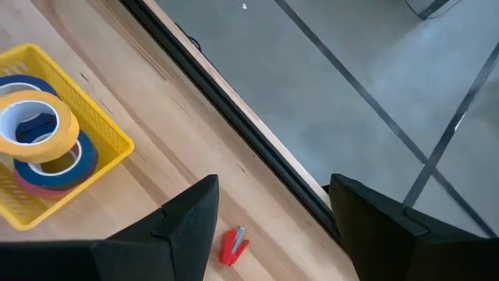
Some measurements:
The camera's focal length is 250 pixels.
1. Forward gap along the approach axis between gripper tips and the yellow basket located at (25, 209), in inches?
3.6 in.
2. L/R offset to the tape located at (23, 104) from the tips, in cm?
Left: 21.2 cm.
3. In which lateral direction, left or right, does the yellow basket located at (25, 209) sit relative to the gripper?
Left.
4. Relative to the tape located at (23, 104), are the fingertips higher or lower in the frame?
Lower.
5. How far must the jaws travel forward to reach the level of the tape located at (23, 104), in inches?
4.8 in.
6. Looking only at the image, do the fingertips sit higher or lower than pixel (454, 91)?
Lower.
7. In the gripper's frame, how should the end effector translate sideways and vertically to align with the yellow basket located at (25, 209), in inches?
Left: 8.4 in, then down: 3.1 in.
